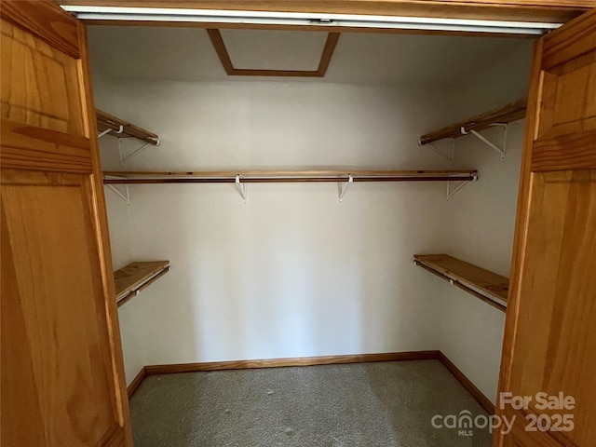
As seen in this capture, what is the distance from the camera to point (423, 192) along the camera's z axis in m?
2.40

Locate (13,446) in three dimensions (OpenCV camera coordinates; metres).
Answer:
(-0.57, 0.45, 0.59)

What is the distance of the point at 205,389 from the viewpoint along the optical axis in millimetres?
2260

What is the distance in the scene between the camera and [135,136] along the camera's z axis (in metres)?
1.89

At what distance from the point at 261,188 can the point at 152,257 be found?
102cm

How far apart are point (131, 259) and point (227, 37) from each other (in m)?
1.73

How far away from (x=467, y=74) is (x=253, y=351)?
2.71 m

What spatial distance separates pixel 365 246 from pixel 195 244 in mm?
1387

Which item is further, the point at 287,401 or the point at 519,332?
the point at 287,401

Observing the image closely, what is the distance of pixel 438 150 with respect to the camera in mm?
2363

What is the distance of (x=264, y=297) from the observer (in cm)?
244

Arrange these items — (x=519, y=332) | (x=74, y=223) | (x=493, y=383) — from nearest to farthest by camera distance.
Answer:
(x=74, y=223) < (x=519, y=332) < (x=493, y=383)

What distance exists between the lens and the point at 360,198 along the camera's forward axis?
237 centimetres

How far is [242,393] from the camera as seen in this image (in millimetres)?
2211

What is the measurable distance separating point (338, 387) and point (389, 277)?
96 cm

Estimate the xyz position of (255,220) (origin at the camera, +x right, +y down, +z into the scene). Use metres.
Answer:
(-0.34, -0.03, 2.33)

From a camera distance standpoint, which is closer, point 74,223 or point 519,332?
point 74,223

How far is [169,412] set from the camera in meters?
2.05

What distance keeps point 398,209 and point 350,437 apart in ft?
5.40

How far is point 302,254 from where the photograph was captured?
7.90 feet

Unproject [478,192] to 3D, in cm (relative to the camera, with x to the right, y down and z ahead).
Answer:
(128, -22, 207)

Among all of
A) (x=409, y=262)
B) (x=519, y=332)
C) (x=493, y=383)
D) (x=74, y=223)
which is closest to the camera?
(x=74, y=223)

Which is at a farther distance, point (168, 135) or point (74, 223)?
point (168, 135)
